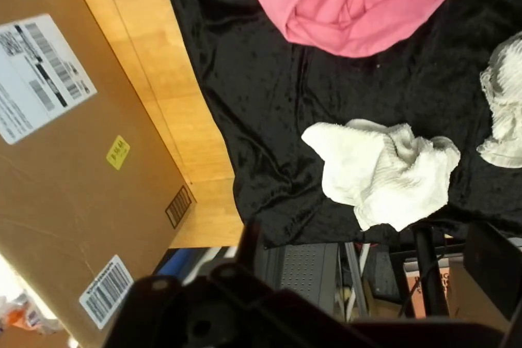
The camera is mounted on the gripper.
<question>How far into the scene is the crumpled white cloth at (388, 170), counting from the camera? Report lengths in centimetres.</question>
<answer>51.5 cm, roughly.</answer>
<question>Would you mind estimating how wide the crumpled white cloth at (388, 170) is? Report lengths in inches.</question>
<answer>It measures about 7.3 in.</answer>
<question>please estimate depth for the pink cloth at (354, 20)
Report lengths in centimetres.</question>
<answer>Somewhere near 45.3 cm.</answer>
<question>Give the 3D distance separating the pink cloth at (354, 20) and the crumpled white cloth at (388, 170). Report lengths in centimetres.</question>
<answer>My estimate is 19.7 cm.</answer>
